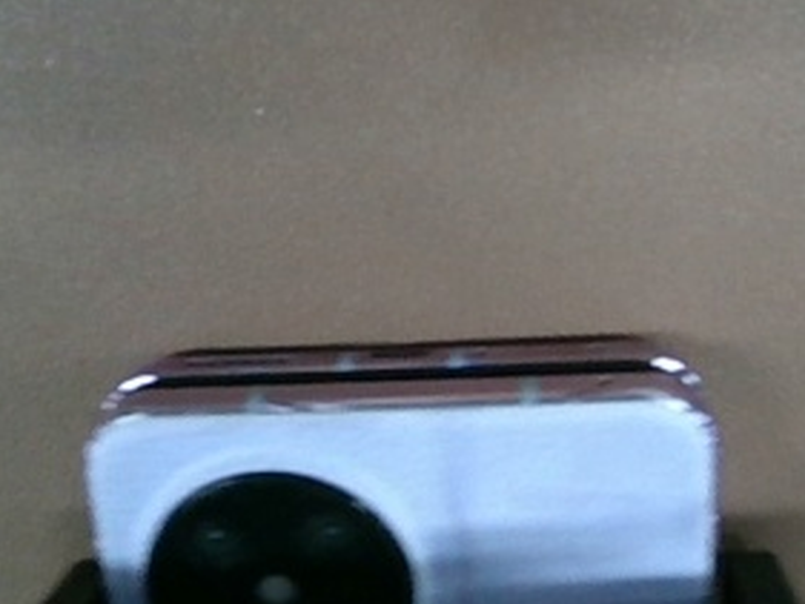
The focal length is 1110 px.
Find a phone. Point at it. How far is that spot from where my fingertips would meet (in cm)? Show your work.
Where the fingertips would meet: pixel (429, 582), depth ≈ 16.4 cm
Phone: pixel (411, 573), depth ≈ 13.1 cm
Forward = object depth - fingertip depth = 13.1 - 16.4 = -3.3 cm
Right of the fingertips ≈ 0.0 cm
Down from the fingertips ≈ -1.3 cm
Total distance = √(forward² + right² + down²) = √((-3.3)² + 0.0² + (-1.3)²) = 3.5 cm
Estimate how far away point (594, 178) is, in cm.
13.7
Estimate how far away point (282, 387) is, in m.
0.133
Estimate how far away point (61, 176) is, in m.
0.137
